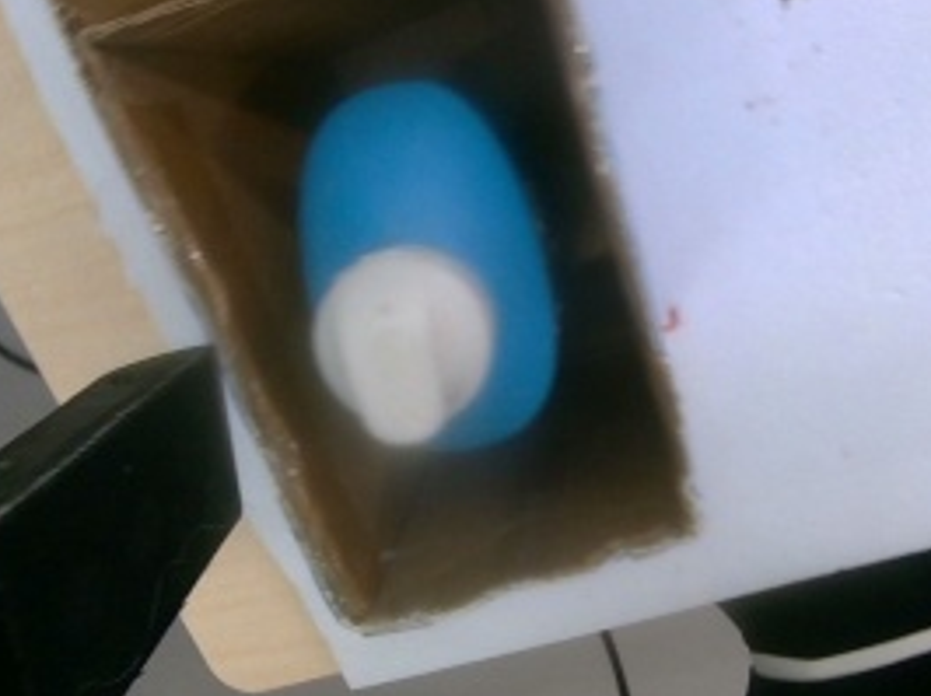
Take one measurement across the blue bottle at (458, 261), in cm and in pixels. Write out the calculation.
Physical size ≈ 5.1 cm
Edge pixels: (308, 283), (540, 250)
Size in pixels = √((540 − 308)² + (283 − 250)²) = 234 px
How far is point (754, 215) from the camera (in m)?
0.317
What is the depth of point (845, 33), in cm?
29.3
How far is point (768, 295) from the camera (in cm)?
32.7
